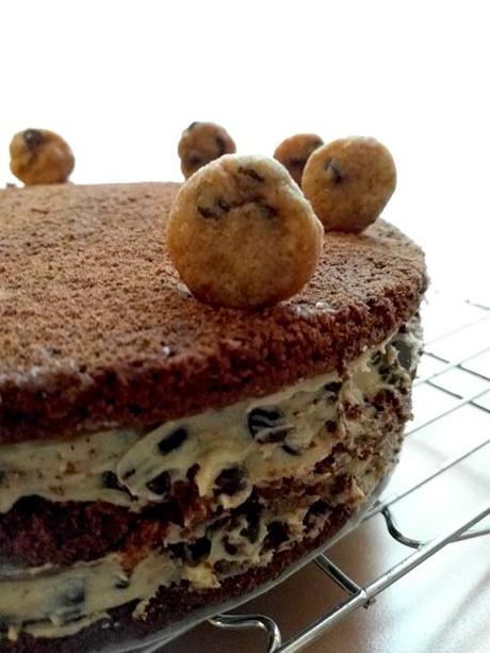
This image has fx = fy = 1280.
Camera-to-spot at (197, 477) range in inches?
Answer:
10.0 inches or so.
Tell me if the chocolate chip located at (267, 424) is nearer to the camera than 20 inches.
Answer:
Yes.
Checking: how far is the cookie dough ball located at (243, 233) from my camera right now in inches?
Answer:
Approximately 10.1 inches.
